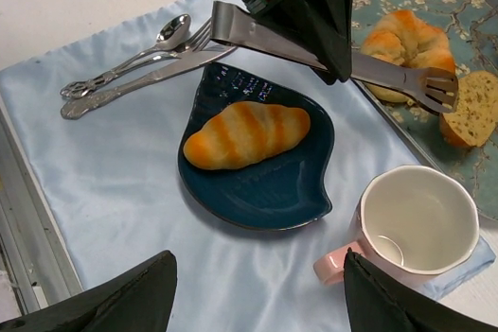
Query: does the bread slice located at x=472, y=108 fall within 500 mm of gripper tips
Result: yep
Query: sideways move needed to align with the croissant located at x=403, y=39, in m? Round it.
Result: 0.14 to the right
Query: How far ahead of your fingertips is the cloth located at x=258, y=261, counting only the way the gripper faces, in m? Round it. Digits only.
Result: 0.11
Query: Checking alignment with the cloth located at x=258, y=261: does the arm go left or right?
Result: left
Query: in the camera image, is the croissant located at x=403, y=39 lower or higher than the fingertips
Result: higher
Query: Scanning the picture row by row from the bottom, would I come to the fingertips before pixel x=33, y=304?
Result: nope
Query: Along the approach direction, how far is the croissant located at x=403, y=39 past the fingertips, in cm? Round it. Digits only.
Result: 33
